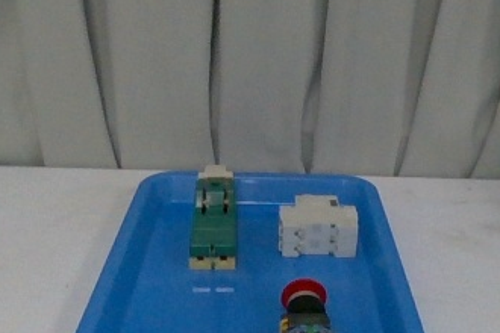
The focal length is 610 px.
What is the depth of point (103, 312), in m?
0.476
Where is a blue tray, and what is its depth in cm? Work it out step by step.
Pixel: (162, 323)
Edge pixels: (100, 277), (406, 283)
Size in the image = √((406 - 100)² + (283 - 277)²) = 306 px
True size ≈ 25.9 cm
Depth = focal length · true size / size in the image = 610 · 25.9 / 306 = 51.6 cm
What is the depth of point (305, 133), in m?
0.739
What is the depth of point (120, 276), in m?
0.527
